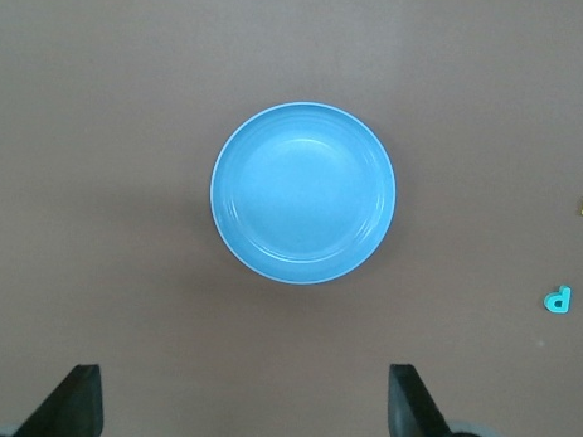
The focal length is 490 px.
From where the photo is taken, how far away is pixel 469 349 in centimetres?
59.4

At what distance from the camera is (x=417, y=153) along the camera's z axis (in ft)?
1.764

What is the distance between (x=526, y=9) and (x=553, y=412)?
0.476 metres

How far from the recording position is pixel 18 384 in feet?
1.923

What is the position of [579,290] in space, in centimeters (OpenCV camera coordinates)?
(33.6, 8.3, 58.0)

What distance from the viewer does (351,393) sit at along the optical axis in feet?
1.976

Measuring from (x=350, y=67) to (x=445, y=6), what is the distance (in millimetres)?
116

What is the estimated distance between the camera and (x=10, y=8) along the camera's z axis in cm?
48.8

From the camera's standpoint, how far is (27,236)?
0.545m

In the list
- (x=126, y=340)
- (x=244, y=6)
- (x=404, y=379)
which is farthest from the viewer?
(x=126, y=340)

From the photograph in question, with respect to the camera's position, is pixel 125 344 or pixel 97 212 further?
pixel 125 344

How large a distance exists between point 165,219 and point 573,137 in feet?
1.512

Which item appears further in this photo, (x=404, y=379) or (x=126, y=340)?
(x=126, y=340)

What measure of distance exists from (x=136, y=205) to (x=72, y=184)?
0.075m

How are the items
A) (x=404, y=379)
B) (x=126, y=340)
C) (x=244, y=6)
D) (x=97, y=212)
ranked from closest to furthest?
(x=404, y=379) < (x=244, y=6) < (x=97, y=212) < (x=126, y=340)

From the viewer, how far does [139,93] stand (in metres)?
0.512

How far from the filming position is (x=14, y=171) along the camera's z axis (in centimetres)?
52.8

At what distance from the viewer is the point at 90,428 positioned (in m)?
0.143

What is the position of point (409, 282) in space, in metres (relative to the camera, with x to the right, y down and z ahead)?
(0.136, 0.073, 0.572)

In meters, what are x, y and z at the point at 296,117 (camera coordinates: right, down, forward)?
(0.005, -0.107, 0.513)

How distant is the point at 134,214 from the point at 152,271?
0.069 m

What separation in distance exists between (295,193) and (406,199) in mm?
125
